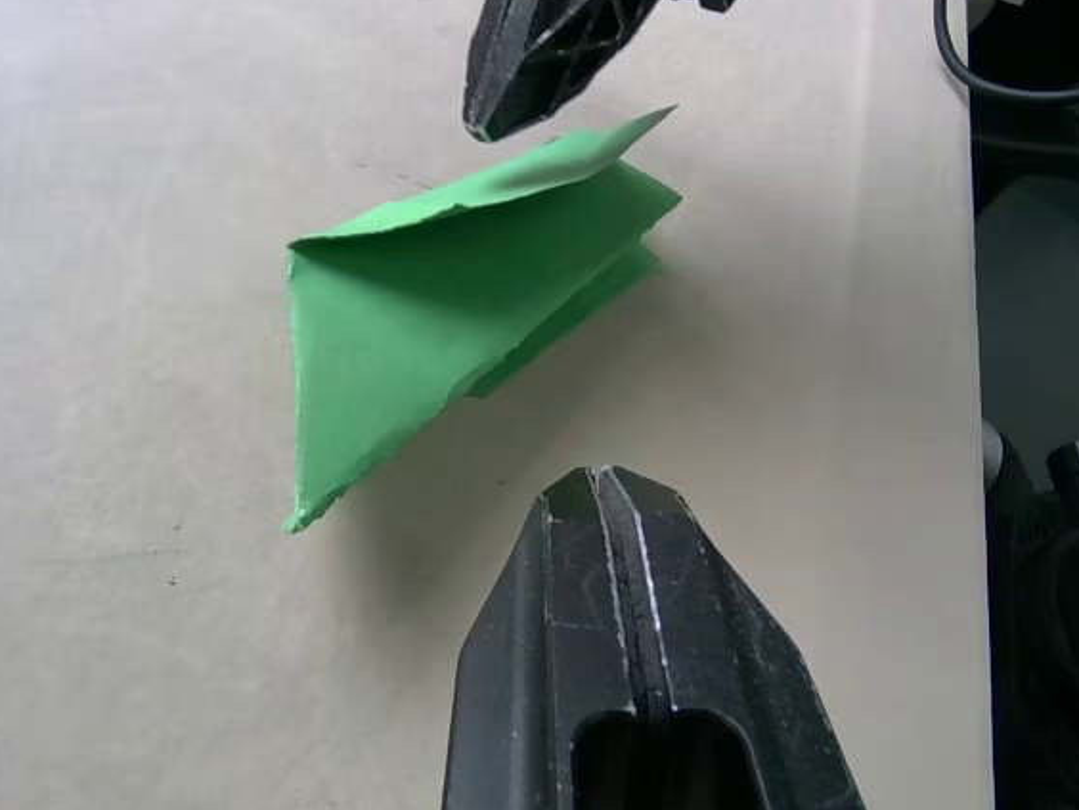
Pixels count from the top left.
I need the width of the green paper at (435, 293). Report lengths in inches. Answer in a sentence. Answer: A grasp on the green paper at (435, 293) requires a jaw opening of about 2.0 inches.
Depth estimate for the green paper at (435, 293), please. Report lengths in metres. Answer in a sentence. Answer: The distance between the lens and the green paper at (435, 293) is 0.166 metres.
